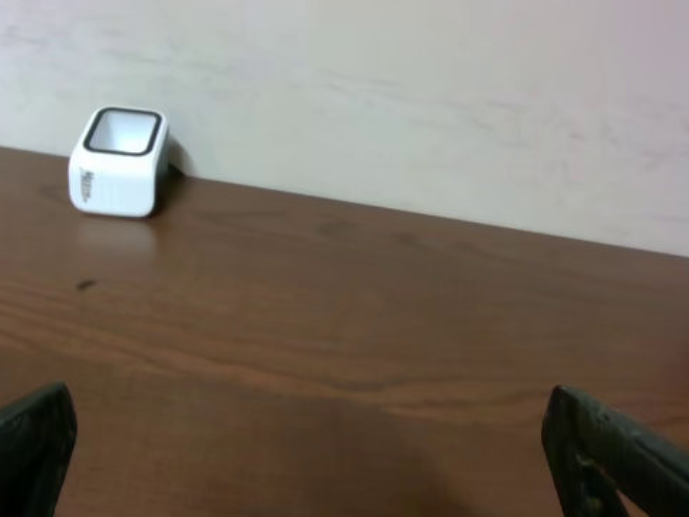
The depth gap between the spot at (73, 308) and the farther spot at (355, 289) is 92 millimeters.
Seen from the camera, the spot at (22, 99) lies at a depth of 556 millimeters.
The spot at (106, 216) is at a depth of 470 millimeters.
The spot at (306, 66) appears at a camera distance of 522 millimeters.
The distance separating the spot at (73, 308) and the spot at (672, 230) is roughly 678 millimeters.
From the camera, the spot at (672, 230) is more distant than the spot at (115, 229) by 162 millimeters.
